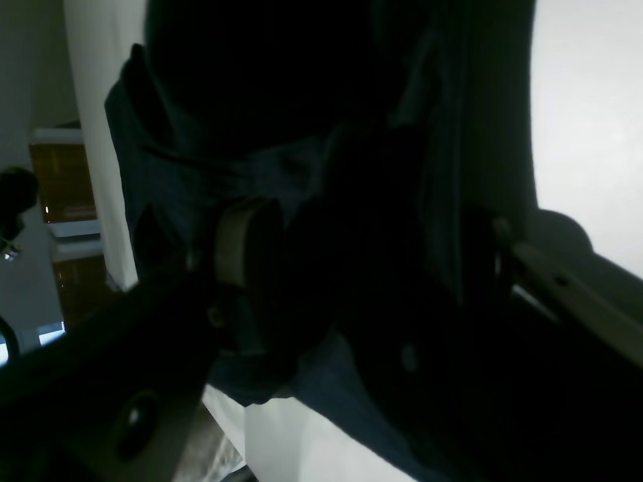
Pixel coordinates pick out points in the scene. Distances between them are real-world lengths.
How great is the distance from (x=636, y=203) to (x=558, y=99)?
2.7cm

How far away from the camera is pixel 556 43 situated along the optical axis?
0.073m

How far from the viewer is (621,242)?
0.228 feet

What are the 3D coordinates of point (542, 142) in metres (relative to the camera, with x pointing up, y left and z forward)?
(0.022, -0.049, 0.077)

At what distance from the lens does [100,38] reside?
0.494 meters

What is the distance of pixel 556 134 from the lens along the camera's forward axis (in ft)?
0.251

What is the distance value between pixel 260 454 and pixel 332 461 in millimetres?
112

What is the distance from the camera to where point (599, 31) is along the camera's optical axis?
0.220ft

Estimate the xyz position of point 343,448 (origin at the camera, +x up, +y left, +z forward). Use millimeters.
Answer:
(-105, -12, 185)

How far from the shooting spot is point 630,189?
6.7 centimetres

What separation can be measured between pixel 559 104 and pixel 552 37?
1.4 centimetres

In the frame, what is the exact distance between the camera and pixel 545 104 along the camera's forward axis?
0.253 feet

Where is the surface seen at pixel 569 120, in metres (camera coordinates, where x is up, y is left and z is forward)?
(0.026, -0.053, 0.074)

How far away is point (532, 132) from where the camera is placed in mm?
75

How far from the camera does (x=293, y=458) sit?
0.777ft
